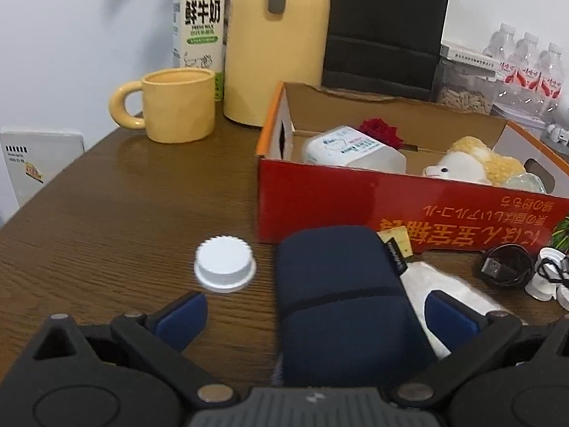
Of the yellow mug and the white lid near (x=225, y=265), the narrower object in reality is the white lid.
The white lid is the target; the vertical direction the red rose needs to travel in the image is down.
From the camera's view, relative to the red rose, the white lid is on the left.
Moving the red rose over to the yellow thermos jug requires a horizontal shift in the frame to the left.
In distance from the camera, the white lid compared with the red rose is closer.
